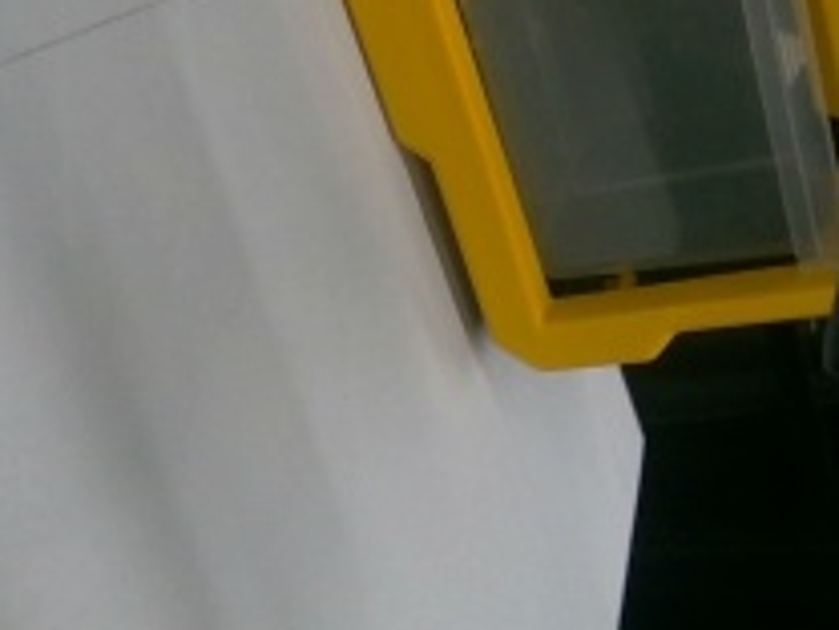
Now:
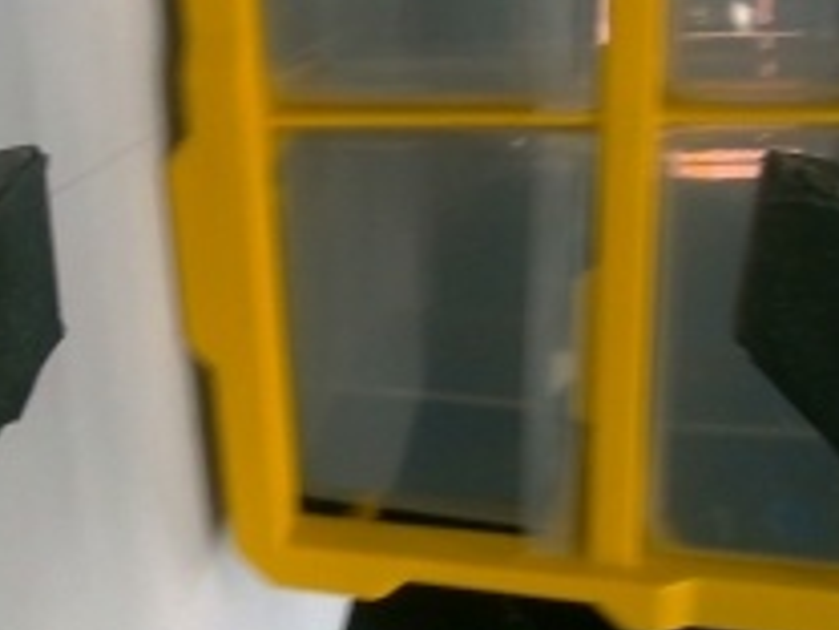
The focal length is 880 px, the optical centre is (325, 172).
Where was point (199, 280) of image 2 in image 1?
[397, 75]
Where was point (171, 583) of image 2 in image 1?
[439, 372]
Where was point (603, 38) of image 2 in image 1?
out of view
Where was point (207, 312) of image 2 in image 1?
[412, 105]
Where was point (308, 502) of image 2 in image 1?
[561, 284]
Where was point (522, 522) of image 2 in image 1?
[791, 251]
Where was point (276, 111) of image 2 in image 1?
out of view
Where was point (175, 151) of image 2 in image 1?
out of view
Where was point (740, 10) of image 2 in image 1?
out of view
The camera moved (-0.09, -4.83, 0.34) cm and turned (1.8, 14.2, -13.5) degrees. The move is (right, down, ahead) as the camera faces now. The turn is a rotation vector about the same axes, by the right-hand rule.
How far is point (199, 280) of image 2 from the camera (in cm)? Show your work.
Same point in image 1: (397, 75)
Lens distortion: small
Without the rotation = (397, 75) rotated by (-1.8, -14.2, 13.5) degrees = (197, 96)
Disparity in y = 96 - 280 = -184 px
Pixels from centre = 96 - 172 = -76 px
Depth = (focal length * move down - pixels from centre * move ahead) / disparity = (880 * (-4.83) - (-76) * 0.34) / (-184) = (-4250.4 - (-25.84)) / (-184) = -4224.56 / (-184) = 23.0 cm
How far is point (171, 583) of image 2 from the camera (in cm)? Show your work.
Same point in image 1: (439, 372)
Lens distortion: small
Without the rotation = (439, 372) rotated by (-1.8, -14.2, 13.5) degrees = (168, 398)
Disparity in y = 398 - 583 = -185 px
Pixels from centre = 398 - 172 = 226 px
Depth = (focal length * move down - pixels from centre * move ahead) / disparity = (880 * (-4.83) - 226 * 0.34) / (-185) = (-4250.4 - 76.84) / (-185) = -4327.24 / (-185) = 23.4 cm
